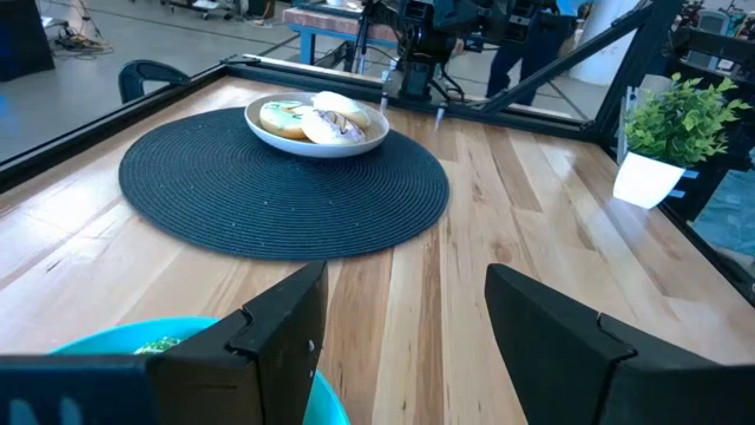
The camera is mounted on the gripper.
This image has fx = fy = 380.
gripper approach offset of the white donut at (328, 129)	37.6 centimeters
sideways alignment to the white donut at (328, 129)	7.5 centimeters left
